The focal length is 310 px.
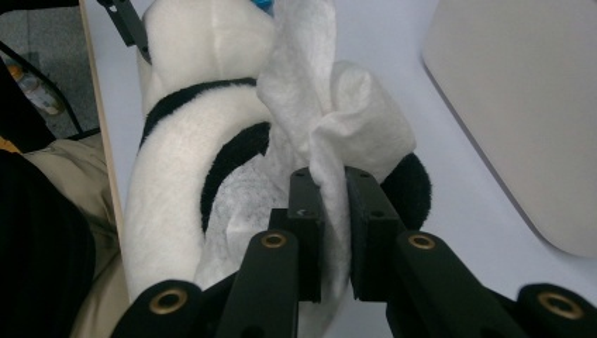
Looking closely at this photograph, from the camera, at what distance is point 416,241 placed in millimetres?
72

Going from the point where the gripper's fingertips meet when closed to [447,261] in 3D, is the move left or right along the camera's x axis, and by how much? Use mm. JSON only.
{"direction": "right", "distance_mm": 22}

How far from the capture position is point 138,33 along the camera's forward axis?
168 mm

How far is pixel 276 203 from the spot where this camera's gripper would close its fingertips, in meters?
0.018

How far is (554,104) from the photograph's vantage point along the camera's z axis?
0.627 ft

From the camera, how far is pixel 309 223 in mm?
76

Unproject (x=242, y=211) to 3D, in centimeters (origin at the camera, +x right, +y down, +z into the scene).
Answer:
(-2.0, 1.5, 11.2)

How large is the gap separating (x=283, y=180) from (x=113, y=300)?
13.00 inches

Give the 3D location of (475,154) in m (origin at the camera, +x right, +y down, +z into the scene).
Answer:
(0.160, -0.014, 0.274)

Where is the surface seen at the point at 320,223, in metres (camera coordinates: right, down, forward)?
(0.006, 0.014, 0.078)

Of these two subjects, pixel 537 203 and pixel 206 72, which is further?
pixel 537 203

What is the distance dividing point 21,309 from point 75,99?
1.172 meters

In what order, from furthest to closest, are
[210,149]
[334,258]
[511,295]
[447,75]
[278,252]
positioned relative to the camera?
[447,75] > [511,295] > [210,149] > [334,258] > [278,252]

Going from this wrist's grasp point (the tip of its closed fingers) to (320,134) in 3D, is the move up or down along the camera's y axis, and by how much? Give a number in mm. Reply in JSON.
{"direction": "up", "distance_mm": 21}

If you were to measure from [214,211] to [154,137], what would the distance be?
5.6 centimetres

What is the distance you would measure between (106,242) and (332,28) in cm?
38.8

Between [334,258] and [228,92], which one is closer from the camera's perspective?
[334,258]

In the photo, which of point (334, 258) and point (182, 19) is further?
point (182, 19)

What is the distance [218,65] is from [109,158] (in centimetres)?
18.9

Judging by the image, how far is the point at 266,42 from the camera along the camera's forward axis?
16.9 centimetres

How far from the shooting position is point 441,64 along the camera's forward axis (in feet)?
0.940

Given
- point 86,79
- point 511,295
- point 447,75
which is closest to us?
point 511,295

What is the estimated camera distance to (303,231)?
0.076 m

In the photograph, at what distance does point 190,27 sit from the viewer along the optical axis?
0.529ft

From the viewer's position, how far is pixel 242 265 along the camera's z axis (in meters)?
0.063

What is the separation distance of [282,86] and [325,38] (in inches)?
1.12

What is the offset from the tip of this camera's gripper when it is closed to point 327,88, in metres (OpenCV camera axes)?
(0.003, -0.040, 0.007)
